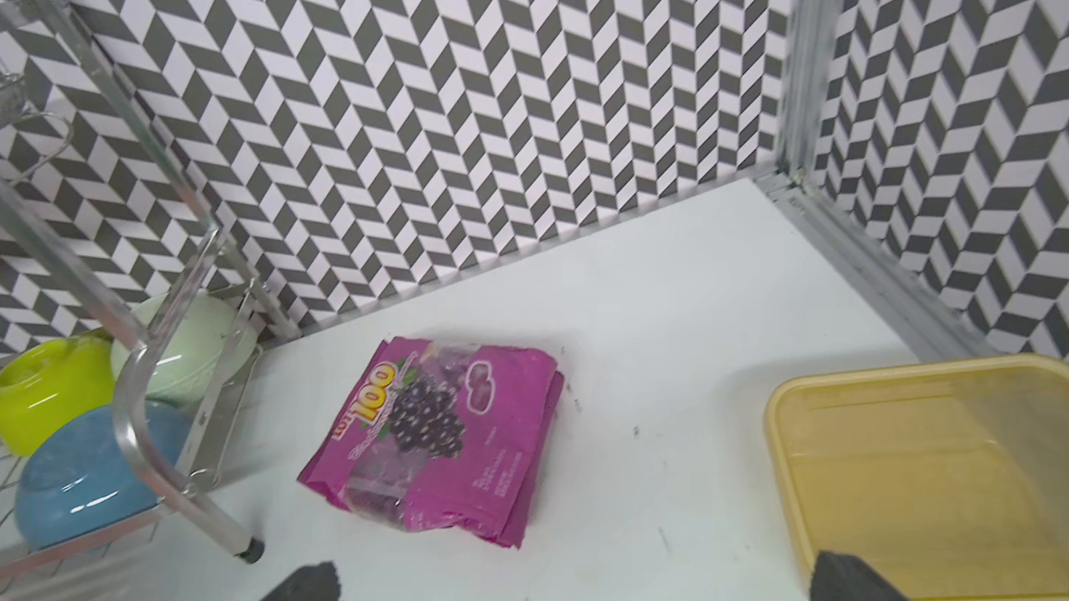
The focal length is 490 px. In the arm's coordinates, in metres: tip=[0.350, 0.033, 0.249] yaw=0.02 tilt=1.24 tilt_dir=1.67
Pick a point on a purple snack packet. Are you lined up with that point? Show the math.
Purple snack packet: pixel (429, 453)
Going straight down, the gripper lands: below the picture
Offset right in the picture ≈ -0.119 m
Offset up in the picture ≈ 0.130 m
Picture right, in the arm's axes = (cos(yaw), sin(yaw)) = (cos(0.02), sin(0.02)) = (1.000, 0.020)
Picture up, in the arm's axes = (-sin(yaw), cos(yaw)) = (-0.020, 1.000)
Move = offset right * picture right + offset up * picture up = -0.119 * (1.000, 0.020) + 0.130 * (-0.020, 1.000) = (-0.122, 0.128) m
Goal = tip + move = (0.350, 0.033) + (-0.122, 0.128) = (0.228, 0.161) m
Distance to move = sqrt((-0.122)^2 + 0.128^2) = 0.177 m
Lined up (within 0.02 m)? 0.177 >= 0.02, so no
